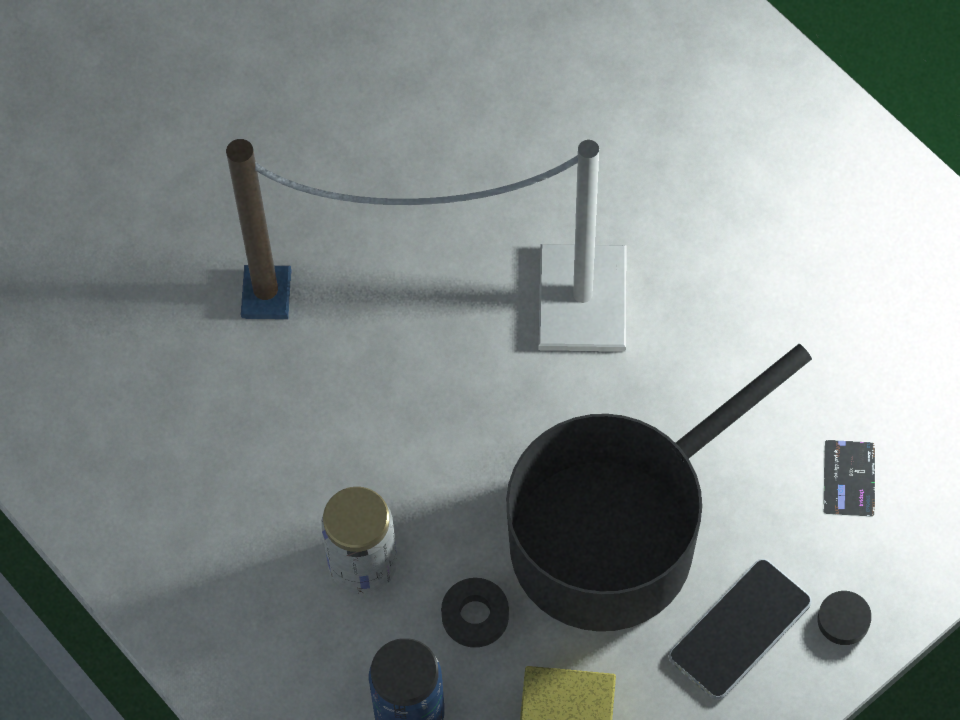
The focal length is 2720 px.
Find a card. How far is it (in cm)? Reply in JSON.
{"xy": [849, 478], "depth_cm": 290.5}
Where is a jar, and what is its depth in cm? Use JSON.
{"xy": [359, 540], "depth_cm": 274.4}
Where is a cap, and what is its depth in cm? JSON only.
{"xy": [844, 617], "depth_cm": 282.0}
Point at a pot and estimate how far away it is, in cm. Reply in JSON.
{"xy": [615, 510], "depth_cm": 288.9}
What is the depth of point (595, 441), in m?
2.868
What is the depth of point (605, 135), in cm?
309.7
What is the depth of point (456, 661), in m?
2.822
